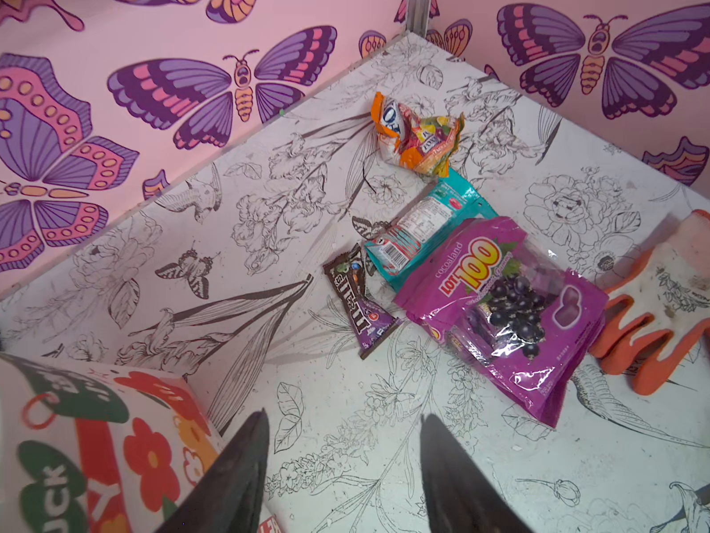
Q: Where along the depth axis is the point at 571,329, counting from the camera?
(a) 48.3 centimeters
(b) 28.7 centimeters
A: b
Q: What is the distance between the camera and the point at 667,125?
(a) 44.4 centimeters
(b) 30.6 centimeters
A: a
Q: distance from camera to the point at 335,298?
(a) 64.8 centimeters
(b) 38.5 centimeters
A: b
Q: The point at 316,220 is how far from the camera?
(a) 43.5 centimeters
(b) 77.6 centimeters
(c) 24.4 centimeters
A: a
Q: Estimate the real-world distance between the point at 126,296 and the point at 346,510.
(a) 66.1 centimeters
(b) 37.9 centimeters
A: b
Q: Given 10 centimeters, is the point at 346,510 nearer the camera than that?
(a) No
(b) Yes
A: a
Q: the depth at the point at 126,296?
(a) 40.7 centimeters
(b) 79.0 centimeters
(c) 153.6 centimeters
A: a
